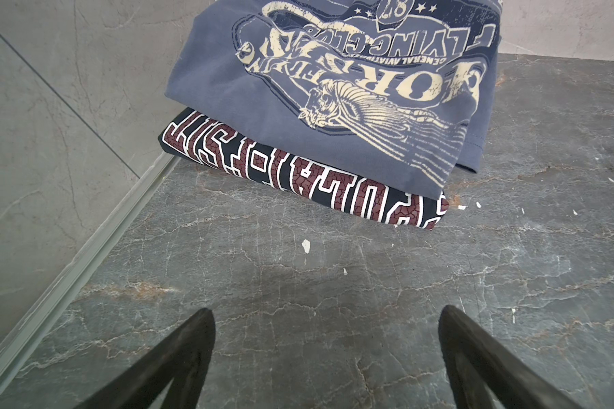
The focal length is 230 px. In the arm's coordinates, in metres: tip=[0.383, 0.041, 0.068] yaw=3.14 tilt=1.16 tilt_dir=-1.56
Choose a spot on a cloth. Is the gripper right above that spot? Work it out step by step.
Cloth: pixel (196, 138)
Going straight down, the gripper lands at: (328, 353)
Gap right in the image ≈ -0.114 m
Gap up in the image ≈ 0.150 m
Image right, in the arm's axes = (cos(yaw), sin(yaw)) = (cos(3.14), sin(3.14)) = (-1.000, 0.002)
Image up, in the arm's axes = (-sin(yaw), cos(yaw)) = (-0.002, -1.000)
Move = gap right × image right + gap up × image up = -0.114 × (-1.000, 0.002) + 0.150 × (-0.002, -1.000) = (0.114, -0.150) m
Goal = tip + move = (0.383, 0.041) + (0.114, -0.150) = (0.497, -0.109) m
Length of the move = √(0.114² + (-0.150)²) = 0.188 m
Lined up (within 0.02 m)? 0.188 ≥ 0.02, so no
